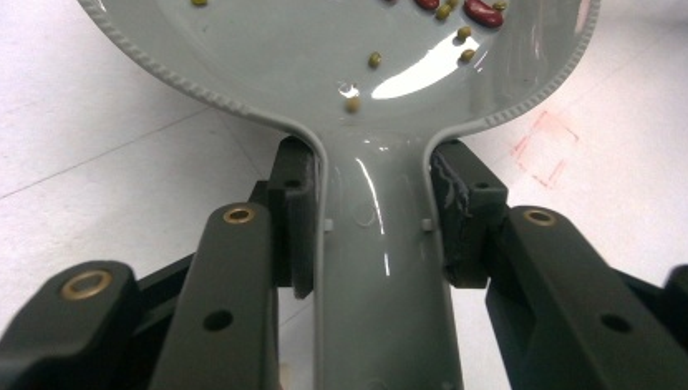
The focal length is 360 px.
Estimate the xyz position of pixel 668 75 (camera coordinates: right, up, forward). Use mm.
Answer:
(214, 79, 236)

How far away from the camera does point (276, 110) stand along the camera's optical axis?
113 millimetres

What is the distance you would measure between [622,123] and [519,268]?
0.662 feet

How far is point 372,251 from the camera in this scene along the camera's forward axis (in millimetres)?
87

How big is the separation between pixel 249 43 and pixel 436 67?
65 millimetres

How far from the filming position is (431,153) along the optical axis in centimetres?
9.5

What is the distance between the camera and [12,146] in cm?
13.3

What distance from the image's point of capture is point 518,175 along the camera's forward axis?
0.178 metres

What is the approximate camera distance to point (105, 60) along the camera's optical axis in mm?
154

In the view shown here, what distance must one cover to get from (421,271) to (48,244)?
0.415 feet

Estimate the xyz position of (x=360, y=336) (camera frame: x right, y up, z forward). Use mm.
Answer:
(4, -30, 77)

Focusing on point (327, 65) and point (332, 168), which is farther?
point (327, 65)

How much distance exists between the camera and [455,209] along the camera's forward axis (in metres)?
0.081

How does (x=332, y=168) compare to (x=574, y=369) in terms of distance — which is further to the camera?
(x=332, y=168)

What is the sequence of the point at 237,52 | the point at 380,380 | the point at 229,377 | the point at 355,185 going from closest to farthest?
the point at 229,377 → the point at 380,380 → the point at 355,185 → the point at 237,52

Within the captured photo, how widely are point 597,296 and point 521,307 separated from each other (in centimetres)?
1.5

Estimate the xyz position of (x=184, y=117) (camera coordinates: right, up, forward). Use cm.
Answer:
(-6.8, 3.3, 15.3)

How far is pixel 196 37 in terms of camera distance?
0.373ft

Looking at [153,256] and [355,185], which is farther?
[153,256]

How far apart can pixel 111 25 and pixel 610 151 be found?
0.765ft

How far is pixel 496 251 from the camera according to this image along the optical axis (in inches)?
2.95

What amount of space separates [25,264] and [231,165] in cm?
7.6

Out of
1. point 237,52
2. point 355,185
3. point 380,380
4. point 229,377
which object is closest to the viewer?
point 229,377
